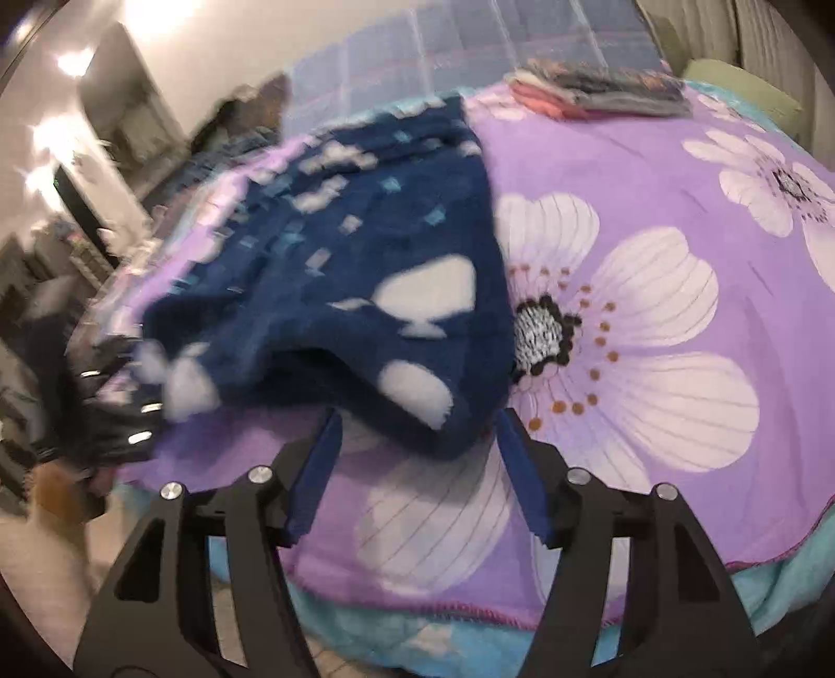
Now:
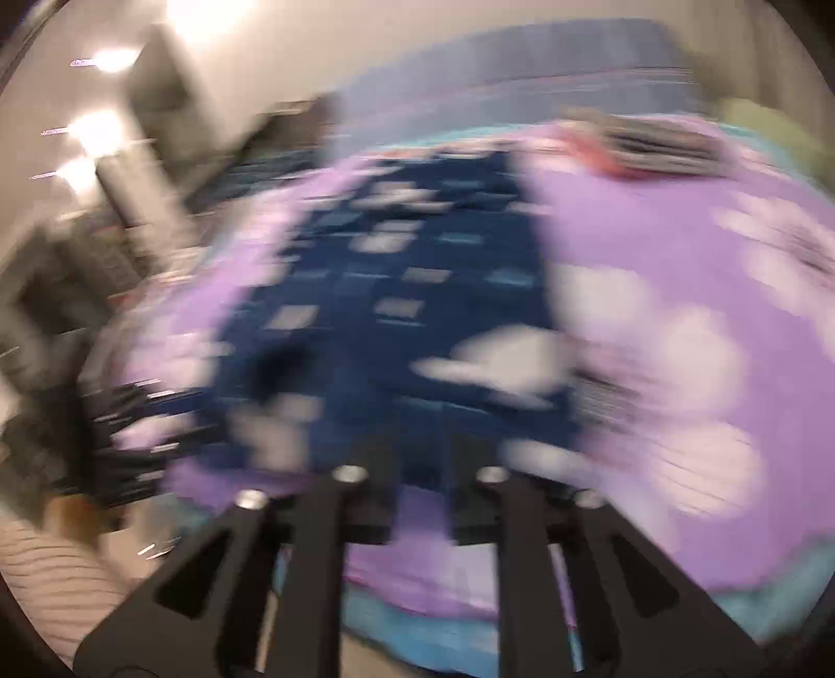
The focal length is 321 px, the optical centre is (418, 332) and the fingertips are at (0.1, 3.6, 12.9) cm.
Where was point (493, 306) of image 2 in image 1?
[421, 244]
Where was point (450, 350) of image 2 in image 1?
[372, 290]
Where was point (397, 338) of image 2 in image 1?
[311, 286]
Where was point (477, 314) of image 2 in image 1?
[404, 253]
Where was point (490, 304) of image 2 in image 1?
[418, 242]
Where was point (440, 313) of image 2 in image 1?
[366, 257]
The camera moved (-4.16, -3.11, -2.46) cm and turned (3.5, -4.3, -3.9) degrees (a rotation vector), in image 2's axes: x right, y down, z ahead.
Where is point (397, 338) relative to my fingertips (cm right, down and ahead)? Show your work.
Match in image 1: (311, 286)
Lens distortion: too large to triangulate
Estimated depth ≈ 25.9 cm
Right of the camera = (x − centre x) × depth / focal length = (397 − 418) × 25.9 / 321 = -1.7 cm
Down from the camera = (y − centre y) × depth / focal length = (338 − 332) × 25.9 / 321 = 0.5 cm
From the fingertips = (right, down, depth) − fingertips = (-1.7, 0.5, 25.9) − (0.1, 3.6, 12.9) = (-1.8, -3.1, 13.0) cm
Between the fingers? no
